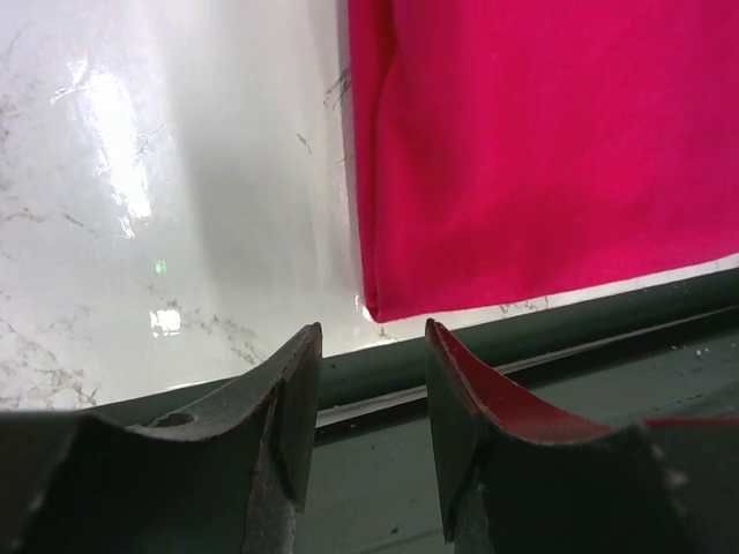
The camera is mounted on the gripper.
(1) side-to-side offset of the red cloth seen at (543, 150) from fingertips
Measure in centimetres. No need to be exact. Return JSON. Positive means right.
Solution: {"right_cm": 6}
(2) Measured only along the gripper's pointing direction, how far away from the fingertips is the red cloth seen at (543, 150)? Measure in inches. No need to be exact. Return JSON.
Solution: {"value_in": 2}
